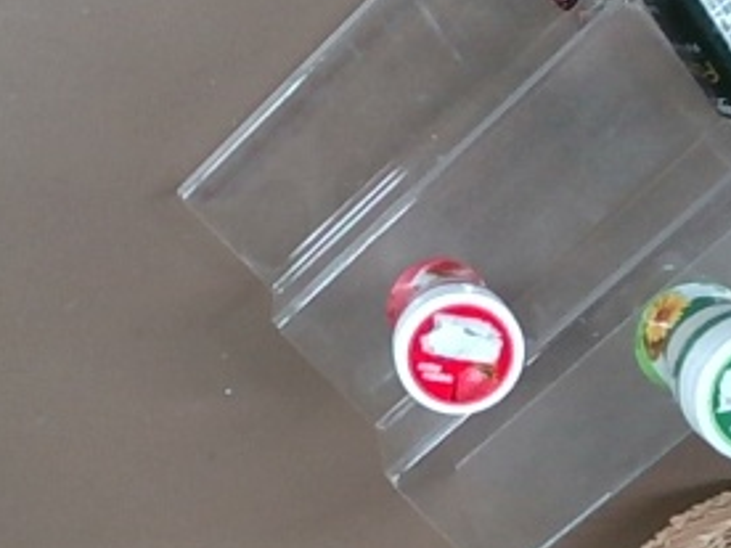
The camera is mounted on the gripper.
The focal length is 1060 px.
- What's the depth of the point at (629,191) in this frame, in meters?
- 0.605m.
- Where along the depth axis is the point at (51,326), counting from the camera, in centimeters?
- 60.3cm.
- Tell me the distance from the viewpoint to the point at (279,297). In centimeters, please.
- 59.2cm.
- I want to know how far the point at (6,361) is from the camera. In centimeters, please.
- 60.5cm.
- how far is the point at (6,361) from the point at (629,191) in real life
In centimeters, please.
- 37.2cm.
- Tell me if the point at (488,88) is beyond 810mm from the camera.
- No.
